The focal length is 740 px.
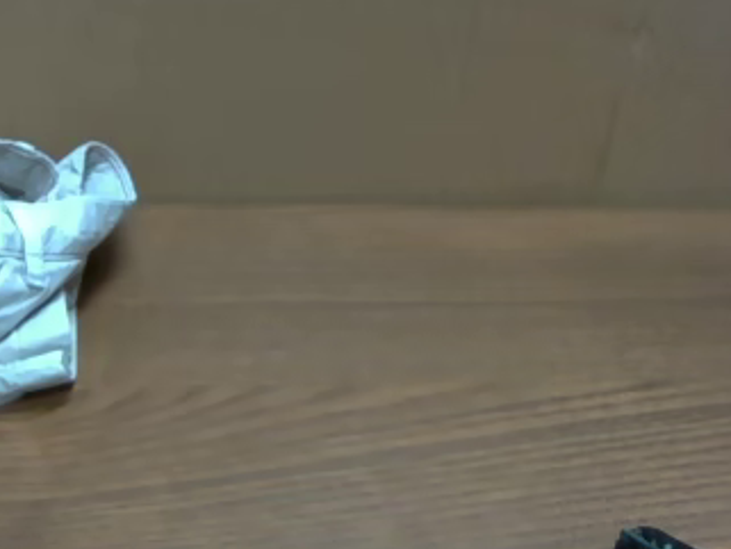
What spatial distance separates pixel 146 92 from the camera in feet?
1.842

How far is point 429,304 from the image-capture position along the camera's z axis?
507 mm

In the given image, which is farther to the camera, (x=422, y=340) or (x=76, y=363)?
(x=422, y=340)

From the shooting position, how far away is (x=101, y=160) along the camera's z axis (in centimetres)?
53.8

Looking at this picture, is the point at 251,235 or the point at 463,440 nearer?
the point at 463,440

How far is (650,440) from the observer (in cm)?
40.6

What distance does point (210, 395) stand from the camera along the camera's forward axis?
389 millimetres

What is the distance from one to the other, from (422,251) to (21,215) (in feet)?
0.984

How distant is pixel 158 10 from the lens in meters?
0.535

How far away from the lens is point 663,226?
0.672 meters

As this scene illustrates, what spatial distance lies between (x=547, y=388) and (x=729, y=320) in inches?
6.96

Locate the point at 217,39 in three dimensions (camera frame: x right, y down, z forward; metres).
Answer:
(-0.113, -0.178, 0.556)

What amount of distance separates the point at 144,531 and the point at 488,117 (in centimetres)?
46.1

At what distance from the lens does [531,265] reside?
1.887ft

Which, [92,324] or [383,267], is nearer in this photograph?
[92,324]

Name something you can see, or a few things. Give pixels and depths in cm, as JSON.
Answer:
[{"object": "brown cardboard wall", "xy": [326, 39], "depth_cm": 57.7}]

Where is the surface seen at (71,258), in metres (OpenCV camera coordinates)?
(-0.166, -0.009, 0.401)

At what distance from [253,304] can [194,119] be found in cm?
18.7
